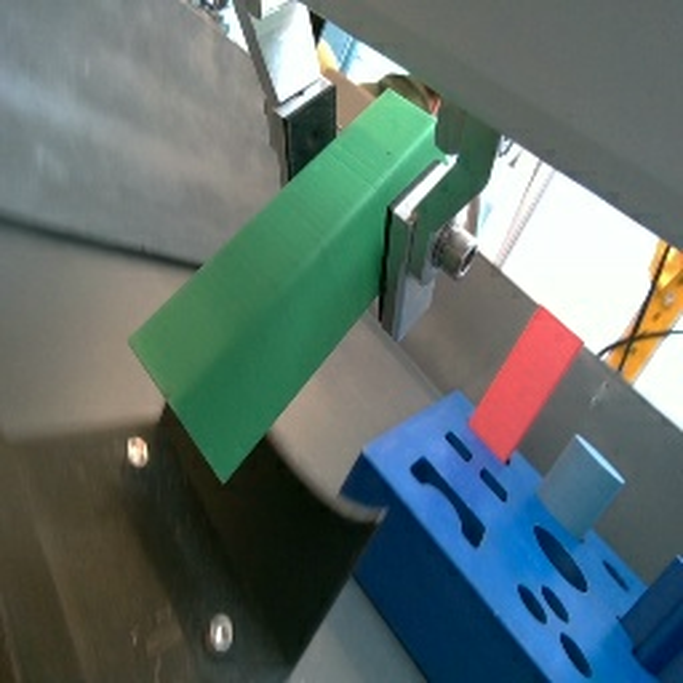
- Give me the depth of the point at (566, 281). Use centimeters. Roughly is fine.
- 207 centimeters
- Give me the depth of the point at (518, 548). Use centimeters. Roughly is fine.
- 27 centimeters
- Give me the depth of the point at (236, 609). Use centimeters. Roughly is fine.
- 18 centimeters
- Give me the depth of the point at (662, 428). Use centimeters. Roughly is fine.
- 46 centimeters
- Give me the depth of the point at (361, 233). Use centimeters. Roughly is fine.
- 12 centimeters
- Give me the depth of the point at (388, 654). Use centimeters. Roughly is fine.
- 22 centimeters
